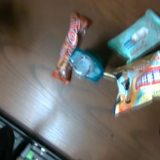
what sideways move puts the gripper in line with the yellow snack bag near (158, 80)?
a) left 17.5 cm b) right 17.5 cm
b) right 17.5 cm
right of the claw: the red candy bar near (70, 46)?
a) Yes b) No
b) No
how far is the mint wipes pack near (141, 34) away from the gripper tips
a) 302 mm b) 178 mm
a) 302 mm
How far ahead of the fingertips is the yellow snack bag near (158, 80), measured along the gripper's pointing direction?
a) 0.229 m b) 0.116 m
a) 0.229 m
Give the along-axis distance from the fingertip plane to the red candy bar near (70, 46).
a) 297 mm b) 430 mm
a) 297 mm
